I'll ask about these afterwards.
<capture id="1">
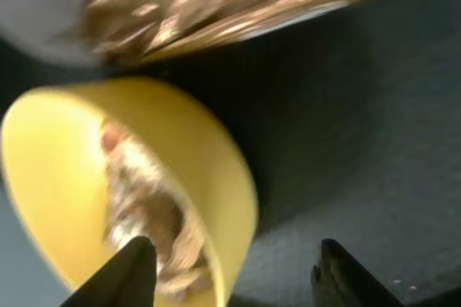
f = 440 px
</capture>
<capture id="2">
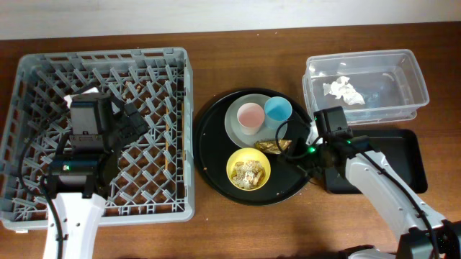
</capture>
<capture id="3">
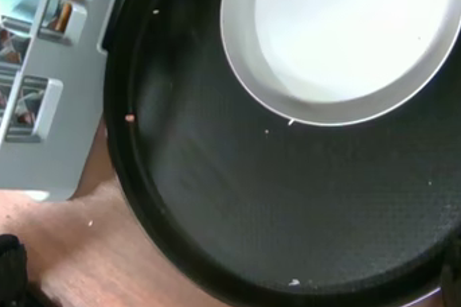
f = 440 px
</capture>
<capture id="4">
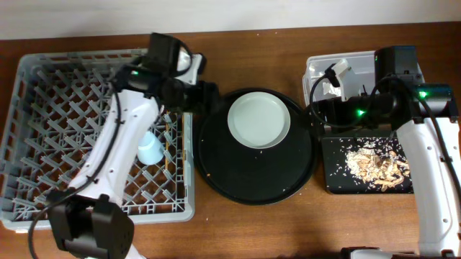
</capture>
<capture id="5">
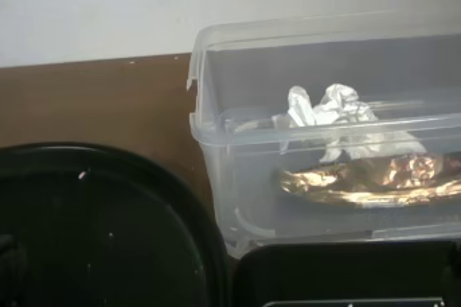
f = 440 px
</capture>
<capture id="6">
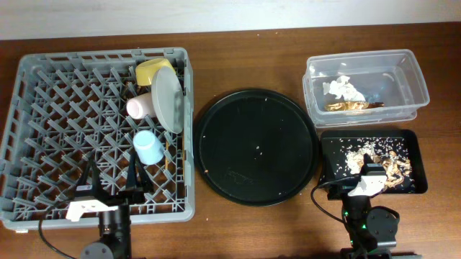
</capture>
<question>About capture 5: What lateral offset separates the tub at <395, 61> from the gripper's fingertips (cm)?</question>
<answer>Right by 15.7cm</answer>
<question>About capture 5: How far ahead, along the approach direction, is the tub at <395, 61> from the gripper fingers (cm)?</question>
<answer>33.0cm</answer>
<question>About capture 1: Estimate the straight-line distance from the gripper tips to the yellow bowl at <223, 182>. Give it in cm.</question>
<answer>6.1cm</answer>
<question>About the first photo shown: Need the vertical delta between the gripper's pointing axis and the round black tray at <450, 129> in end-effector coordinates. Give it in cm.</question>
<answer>Up by 0.6cm</answer>
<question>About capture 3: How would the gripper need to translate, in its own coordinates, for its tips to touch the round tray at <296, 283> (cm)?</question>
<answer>Right by 5.1cm, down by 20.7cm, forward by 18.4cm</answer>
